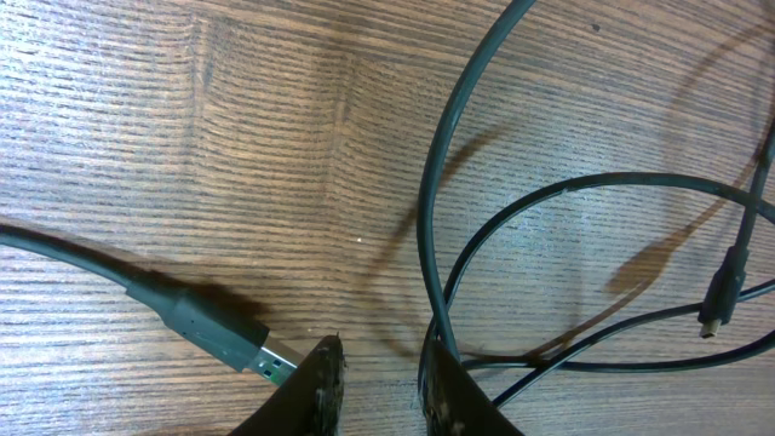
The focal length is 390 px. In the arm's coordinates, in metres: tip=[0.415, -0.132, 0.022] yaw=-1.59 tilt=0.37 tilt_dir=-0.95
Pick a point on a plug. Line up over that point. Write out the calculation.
Plug: at (722, 294)
Going straight down, the gripper lands at: (354, 300)
Gap right in the picture ≈ 0.155 m
Gap up in the picture ≈ -0.013 m
Picture right, in the arm's axes = (cos(yaw), sin(yaw)) = (cos(-1.59), sin(-1.59)) = (-0.019, -1.000)
Picture up, in the arm's axes = (-sin(yaw), cos(yaw)) = (1.000, -0.019)
Move = gap right × picture right + gap up × picture up = 0.155 × (-0.019, -1.000) + (-0.013) × (1.000, -0.019) = (-0.016, -0.155) m
Target = tip + move = (0.415, -0.132) + (-0.016, -0.155) = (0.399, -0.287) m
Distance to move = √((-0.016)² + (-0.155)²) = 0.156 m
Lined up before the move (within 0.02 m)? 0.156 ≥ 0.02, so no
